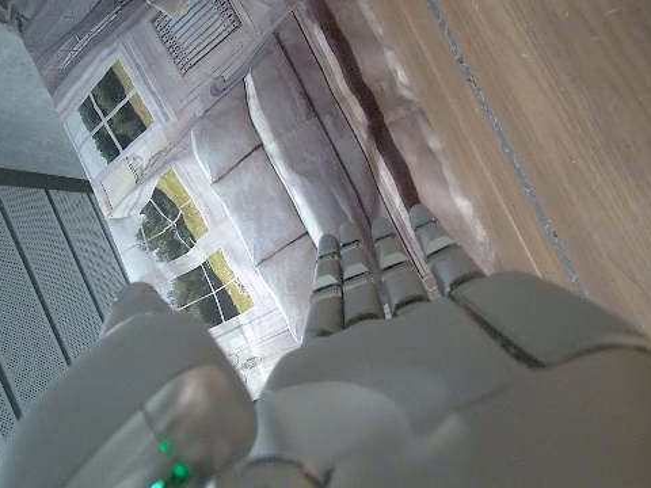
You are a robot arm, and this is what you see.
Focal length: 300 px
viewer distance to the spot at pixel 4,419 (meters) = 1.05
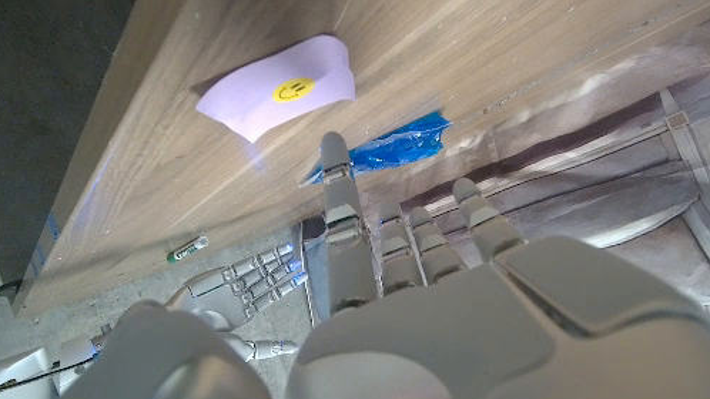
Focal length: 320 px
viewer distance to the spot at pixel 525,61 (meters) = 0.32
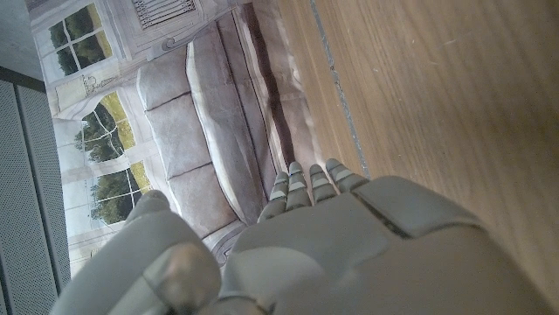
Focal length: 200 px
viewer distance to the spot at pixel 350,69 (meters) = 0.25
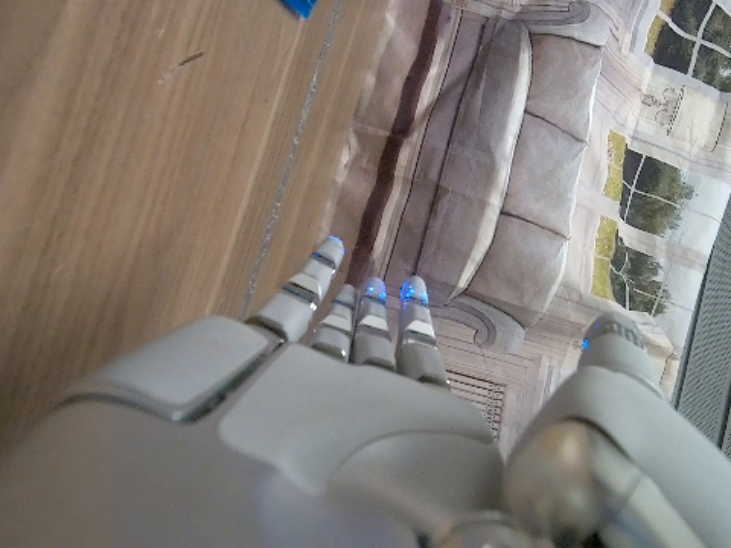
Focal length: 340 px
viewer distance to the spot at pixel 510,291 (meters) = 0.59
